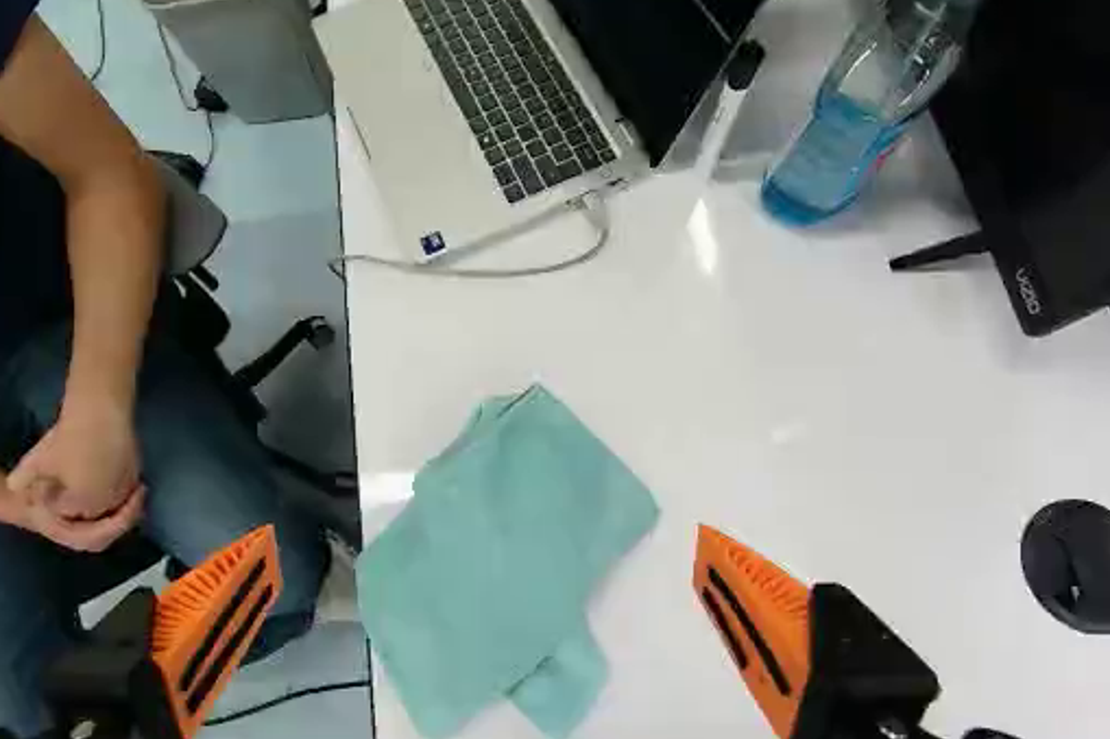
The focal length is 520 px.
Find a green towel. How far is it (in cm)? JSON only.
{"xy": [507, 561], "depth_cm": 36.3}
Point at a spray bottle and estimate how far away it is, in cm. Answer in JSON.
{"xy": [875, 88], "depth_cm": 32.1}
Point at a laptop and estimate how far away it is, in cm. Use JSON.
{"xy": [472, 97], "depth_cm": 48.4}
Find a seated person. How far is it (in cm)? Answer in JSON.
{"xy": [86, 469], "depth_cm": 45.5}
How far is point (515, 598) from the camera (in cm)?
35.7
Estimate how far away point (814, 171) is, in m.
0.382
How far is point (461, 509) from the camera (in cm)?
37.4
